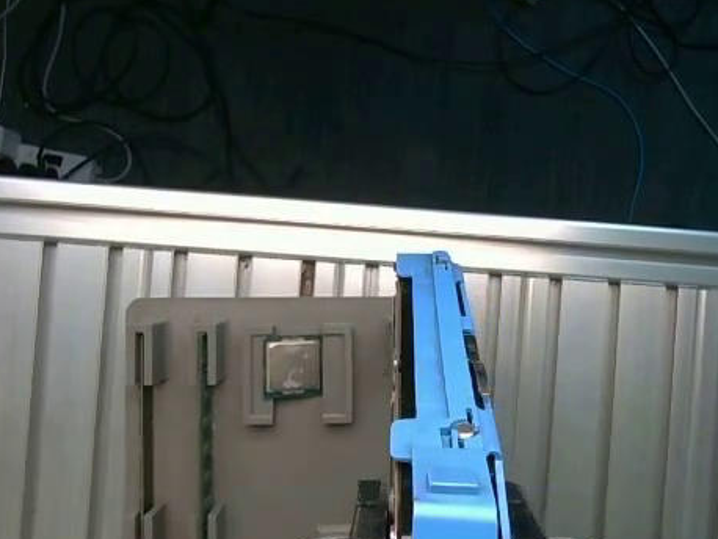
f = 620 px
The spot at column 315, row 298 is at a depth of 15.2 inches.
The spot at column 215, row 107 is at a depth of 48.4 inches.
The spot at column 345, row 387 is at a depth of 14.8 inches.
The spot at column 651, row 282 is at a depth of 15.5 inches.
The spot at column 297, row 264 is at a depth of 15.5 inches.
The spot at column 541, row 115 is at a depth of 48.2 inches.
